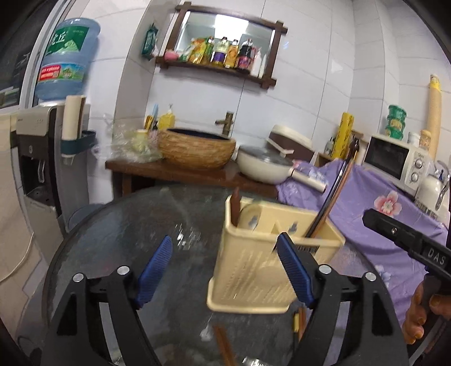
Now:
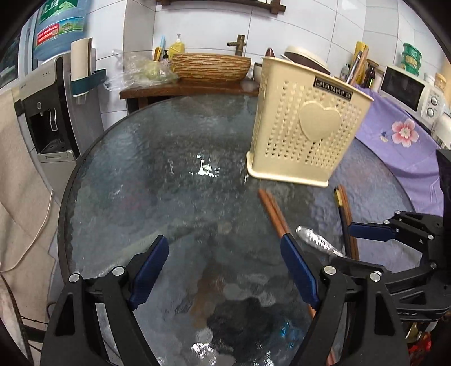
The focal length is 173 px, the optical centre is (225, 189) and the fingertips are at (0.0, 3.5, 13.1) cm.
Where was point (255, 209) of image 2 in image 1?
[209, 339]
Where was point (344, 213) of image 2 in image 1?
[298, 338]
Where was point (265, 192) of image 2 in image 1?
[220, 328]
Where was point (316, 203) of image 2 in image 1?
[271, 331]
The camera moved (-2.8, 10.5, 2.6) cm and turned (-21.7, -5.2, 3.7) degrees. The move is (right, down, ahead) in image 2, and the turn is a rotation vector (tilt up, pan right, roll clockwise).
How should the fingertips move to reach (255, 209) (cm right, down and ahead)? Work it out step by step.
Same point in image 1: (209, 339)
Lens distortion: too large to triangulate
Depth by eye ≈ 19.9 cm
Right of the camera = (x - centre x) · depth / focal length = (255 - 225) · 19.9 / 173 = 3.5 cm
Down from the camera = (y - centre y) · depth / focal length = (209 - 189) · 19.9 / 173 = 2.3 cm
Offset = (right, down, depth) - fingertips = (3.5, 2.3, 19.9) - (0.0, 3.5, 13.1) = (3.5, -1.2, 6.8) cm
Between the fingers? no
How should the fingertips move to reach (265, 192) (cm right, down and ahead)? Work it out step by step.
Same point in image 1: (220, 328)
Lens distortion: too large to triangulate
Depth by eye ≈ 21.3 cm
Right of the camera ≈ 5.1 cm
Down from the camera ≈ 0.3 cm
Offset = (right, down, depth) - fingertips = (5.1, 0.3, 21.3) - (0.0, 3.5, 13.1) = (5.1, -3.2, 8.2) cm
Between the fingers? no
